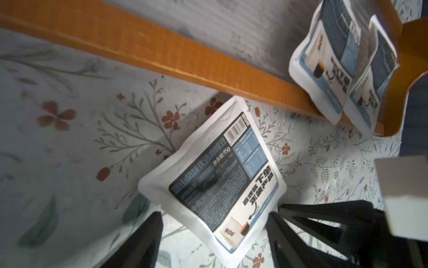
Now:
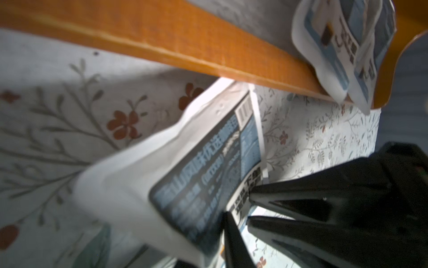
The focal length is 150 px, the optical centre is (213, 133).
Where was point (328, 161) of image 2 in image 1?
[333, 181]
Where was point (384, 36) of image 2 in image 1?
[384, 71]
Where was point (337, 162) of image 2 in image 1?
[345, 184]
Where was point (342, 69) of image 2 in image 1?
[335, 96]
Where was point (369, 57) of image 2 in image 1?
[369, 89]
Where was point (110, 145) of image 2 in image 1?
[161, 131]
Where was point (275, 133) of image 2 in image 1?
[278, 143]
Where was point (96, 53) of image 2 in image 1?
[162, 76]
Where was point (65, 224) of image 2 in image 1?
[131, 175]
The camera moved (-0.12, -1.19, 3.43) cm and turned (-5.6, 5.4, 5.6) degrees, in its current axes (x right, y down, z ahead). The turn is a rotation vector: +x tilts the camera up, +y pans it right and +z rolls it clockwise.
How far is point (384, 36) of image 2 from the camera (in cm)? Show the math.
In image 1: (384, 71)
Lens distortion: small, but non-square pixels can throw off triangulation
Estimated depth ≈ 17.2 cm
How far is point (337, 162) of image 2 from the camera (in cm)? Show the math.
In image 1: (345, 184)
Lens distortion: small
Without the rotation = (345, 184) rotated by (5.6, -5.4, -5.6) degrees = (322, 154)
Disparity in x = 322 - 337 = -15 px
Pixels from centre = 322 - 213 = 109 px
Depth = (focal length * move right - pixels from centre * move ahead) / disparity = (150 * (-0.12) - 109 * 3.43) / (-15) = (-18 - 373.87) / (-15) = -391.87 / (-15) = 26.1 cm
